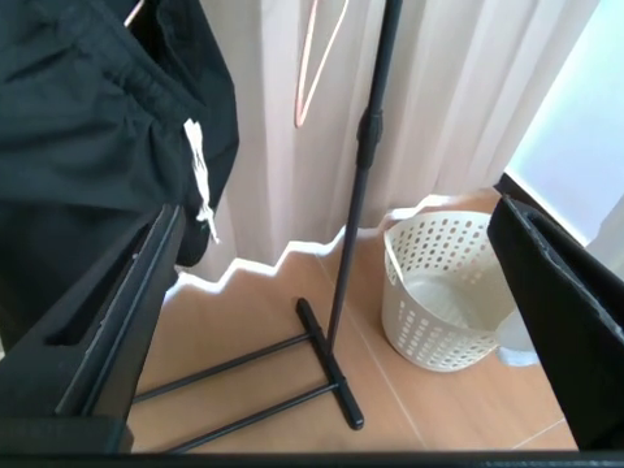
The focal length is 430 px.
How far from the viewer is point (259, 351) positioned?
1.231 m

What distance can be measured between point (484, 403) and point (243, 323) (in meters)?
0.728

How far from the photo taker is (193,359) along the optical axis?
48.12 inches

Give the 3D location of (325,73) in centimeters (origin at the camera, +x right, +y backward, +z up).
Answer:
(3.2, -103.3, 39.0)

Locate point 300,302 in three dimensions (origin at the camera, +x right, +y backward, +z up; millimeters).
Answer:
(-36, -1334, -214)

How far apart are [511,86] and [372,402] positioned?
1.033 m

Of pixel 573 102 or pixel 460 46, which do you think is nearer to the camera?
pixel 460 46

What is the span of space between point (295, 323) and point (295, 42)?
0.794 meters

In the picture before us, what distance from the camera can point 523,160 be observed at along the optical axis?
62.95 inches

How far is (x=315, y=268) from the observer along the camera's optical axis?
145.2cm

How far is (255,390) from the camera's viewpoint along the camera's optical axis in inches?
46.24

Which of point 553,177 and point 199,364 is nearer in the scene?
point 199,364

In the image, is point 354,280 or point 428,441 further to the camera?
point 354,280

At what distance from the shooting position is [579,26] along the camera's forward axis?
3.971ft

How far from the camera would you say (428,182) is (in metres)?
1.548

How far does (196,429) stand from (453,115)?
1.163 m

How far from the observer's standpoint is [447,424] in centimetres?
114.3

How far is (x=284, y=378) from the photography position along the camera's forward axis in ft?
3.937

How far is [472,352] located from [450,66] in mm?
758

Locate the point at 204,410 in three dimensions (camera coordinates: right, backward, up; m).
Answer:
(-0.290, -1.134, -0.474)

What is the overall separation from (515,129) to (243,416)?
128.9 centimetres
